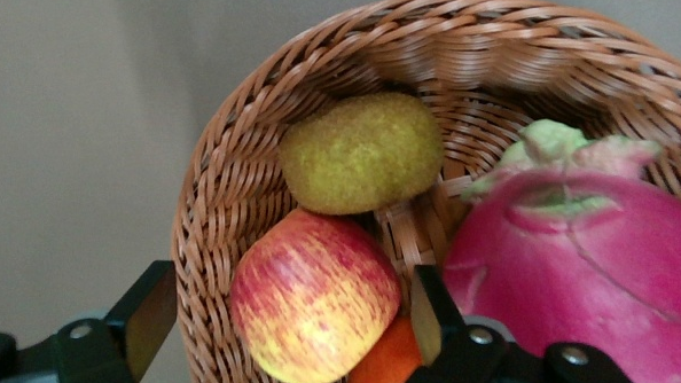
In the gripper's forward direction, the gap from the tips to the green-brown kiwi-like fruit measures 1.1 cm.
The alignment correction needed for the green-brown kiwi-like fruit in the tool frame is 2.6 cm right and 5.2 cm up.
